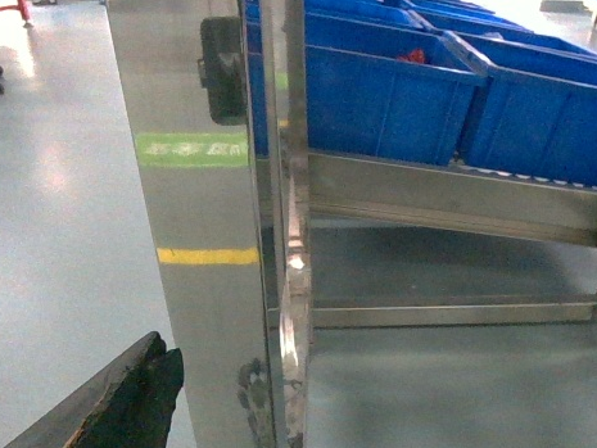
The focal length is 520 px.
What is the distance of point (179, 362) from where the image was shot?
0.100 m

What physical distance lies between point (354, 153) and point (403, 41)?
1.175 feet

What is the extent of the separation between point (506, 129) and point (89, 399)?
86.7 cm

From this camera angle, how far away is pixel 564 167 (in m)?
0.877

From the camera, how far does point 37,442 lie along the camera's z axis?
0.235 ft

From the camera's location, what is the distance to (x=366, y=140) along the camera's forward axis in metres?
0.851

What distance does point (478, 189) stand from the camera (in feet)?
2.770

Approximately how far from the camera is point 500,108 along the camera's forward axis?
32.26 inches

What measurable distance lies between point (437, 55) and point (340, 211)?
0.420 metres

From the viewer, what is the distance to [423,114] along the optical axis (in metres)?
0.824

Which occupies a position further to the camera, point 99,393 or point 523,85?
point 523,85

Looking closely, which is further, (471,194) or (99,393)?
(471,194)

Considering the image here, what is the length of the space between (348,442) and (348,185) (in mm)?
396

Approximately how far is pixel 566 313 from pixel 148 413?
3.246 feet

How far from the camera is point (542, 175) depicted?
0.885 m

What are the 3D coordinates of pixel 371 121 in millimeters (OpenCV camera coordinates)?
(118, -166, 832)

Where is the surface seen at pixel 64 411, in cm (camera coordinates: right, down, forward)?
(-3.4, 2.7, 7.7)

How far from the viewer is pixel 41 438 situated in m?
0.072

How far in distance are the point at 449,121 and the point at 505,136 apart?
0.104 metres

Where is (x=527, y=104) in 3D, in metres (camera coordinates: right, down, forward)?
(0.371, -0.195, 0.815)
